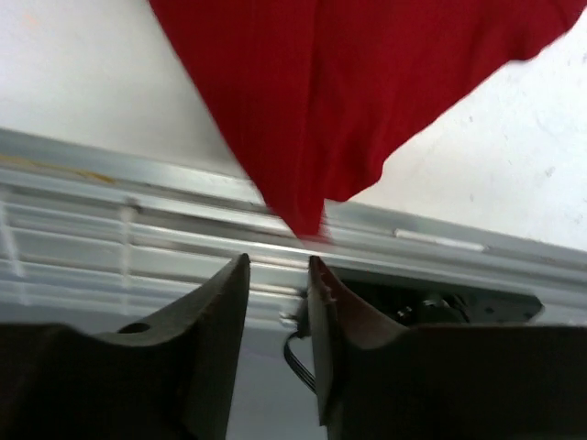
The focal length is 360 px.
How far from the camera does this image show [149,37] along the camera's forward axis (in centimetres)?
15.2

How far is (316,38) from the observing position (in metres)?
0.157

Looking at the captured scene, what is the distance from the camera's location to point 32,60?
15.5 cm

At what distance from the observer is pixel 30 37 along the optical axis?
14.9 centimetres

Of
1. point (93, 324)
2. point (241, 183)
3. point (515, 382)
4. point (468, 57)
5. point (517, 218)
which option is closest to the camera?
point (515, 382)

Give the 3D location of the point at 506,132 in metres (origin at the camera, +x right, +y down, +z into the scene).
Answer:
(0.116, -0.051, 0.194)

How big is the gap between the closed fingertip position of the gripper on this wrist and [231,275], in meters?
0.034

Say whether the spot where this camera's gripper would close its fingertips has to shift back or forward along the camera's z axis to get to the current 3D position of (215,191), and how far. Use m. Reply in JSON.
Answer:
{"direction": "forward", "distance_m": 0.056}

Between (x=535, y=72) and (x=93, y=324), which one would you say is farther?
(x=93, y=324)

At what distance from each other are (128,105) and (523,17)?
183 millimetres

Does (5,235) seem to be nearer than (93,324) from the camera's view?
Yes

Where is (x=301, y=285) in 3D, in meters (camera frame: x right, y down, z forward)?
(0.005, 0.044, 0.263)

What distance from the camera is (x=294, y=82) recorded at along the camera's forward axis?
6.59 inches

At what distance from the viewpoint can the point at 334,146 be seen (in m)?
0.189

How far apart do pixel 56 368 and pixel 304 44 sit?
6.27 inches

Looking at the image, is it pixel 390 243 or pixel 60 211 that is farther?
pixel 390 243

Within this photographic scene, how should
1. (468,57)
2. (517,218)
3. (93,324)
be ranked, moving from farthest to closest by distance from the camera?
(93,324) > (517,218) > (468,57)

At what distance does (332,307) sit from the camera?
9.2 centimetres

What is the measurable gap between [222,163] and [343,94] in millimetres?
72

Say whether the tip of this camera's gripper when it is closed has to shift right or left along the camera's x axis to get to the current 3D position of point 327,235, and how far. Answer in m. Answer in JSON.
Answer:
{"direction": "right", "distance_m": 0.028}

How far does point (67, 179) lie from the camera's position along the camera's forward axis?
193 mm

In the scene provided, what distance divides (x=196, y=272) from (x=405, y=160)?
0.154 m

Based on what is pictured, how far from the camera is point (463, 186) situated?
0.707 feet

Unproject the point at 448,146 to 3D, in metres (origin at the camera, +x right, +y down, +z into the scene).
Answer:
(0.085, -0.044, 0.197)

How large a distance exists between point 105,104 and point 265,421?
1.229 ft

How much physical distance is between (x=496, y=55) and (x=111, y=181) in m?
0.205

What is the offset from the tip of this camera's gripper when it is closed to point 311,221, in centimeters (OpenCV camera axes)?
(1.7, -1.9, 7.3)
